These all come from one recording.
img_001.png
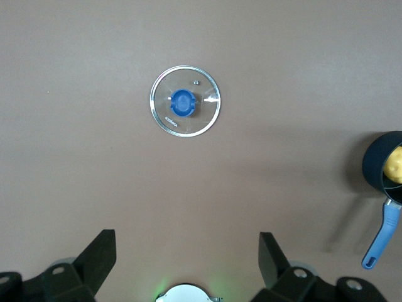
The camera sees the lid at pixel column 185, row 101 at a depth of 540 millimeters.
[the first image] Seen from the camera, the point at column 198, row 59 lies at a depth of 577 millimeters.
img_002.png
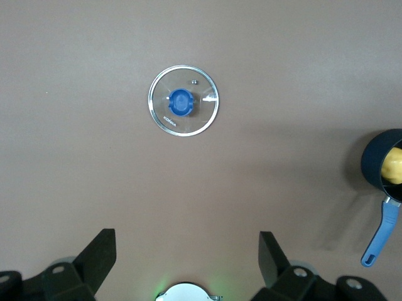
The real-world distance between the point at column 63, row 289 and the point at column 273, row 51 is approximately 600 millimeters.
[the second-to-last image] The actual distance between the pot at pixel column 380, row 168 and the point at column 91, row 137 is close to 697 millimeters.
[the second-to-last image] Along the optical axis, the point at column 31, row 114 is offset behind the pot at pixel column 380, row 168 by 89 millimeters.
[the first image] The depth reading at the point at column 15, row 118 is 629 millimeters.
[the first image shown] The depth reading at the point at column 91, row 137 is 633 millimeters.
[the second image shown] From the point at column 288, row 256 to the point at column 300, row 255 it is 34 millimeters.
